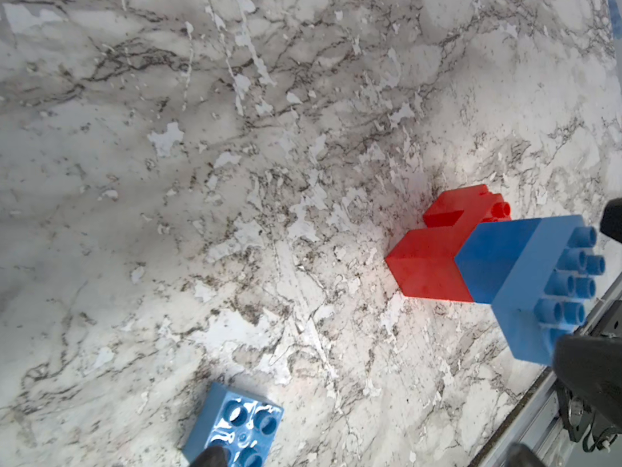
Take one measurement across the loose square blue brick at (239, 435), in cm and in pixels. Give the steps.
Physical size: about 3.6 cm
Edge pixels: (197, 420), (270, 447)
Apparent size = sqrt((270 - 197)^2 + (447 - 420)^2) = 78 px
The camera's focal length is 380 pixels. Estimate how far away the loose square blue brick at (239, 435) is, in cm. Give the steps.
Depth = focal length * physical size / apparent size = 380 * 3.6 / 78 = 17.5 cm
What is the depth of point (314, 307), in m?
0.225
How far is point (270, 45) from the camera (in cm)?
21.1
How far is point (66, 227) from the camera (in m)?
0.153
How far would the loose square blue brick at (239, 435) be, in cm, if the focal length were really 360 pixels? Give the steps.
Depth = focal length * physical size / apparent size = 360 * 3.6 / 78 = 16.6 cm
